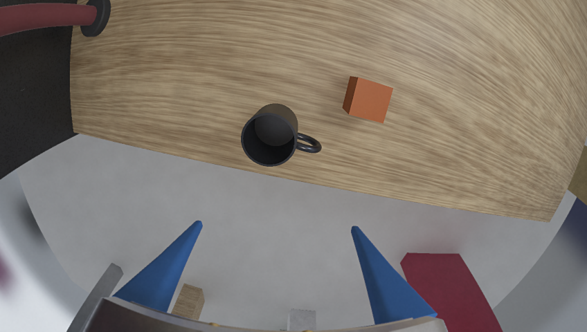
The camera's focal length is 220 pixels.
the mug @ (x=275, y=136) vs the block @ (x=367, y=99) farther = mug
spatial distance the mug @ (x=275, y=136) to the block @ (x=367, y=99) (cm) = 15
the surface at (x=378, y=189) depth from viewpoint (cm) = 38
